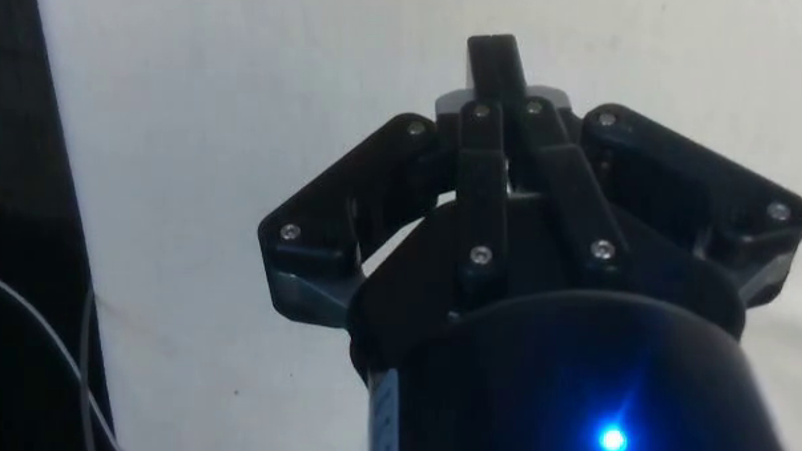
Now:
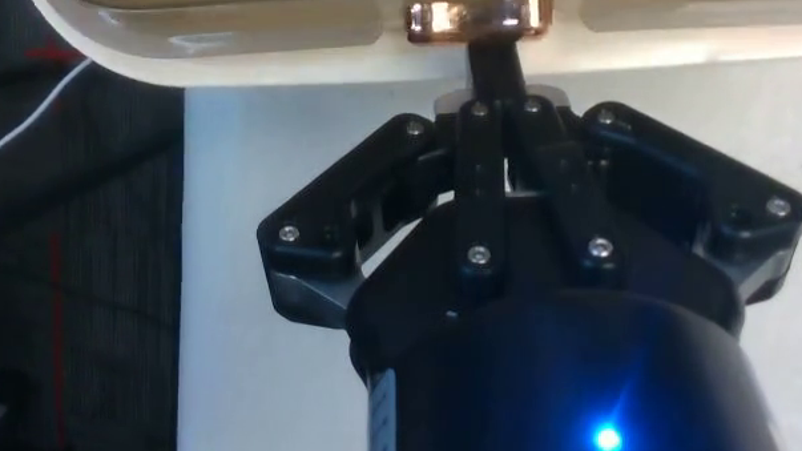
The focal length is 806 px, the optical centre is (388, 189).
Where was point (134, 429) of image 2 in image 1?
[61, 185]
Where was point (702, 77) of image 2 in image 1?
out of view
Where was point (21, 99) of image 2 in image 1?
out of view
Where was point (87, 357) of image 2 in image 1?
[0, 120]
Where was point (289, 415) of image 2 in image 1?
[157, 71]
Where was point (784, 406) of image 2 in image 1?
[585, 14]
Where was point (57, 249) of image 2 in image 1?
out of view
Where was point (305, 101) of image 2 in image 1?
out of view
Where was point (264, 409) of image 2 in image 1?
[133, 67]
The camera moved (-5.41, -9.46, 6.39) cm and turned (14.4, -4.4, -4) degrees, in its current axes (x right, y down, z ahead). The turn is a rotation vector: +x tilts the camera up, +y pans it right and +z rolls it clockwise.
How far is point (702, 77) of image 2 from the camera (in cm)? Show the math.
In image 1: out of view, so can't triangulate
Depth ≈ 42.9 cm
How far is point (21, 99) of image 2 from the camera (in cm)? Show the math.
In image 1: out of view, so can't triangulate
Depth ≈ 136.4 cm
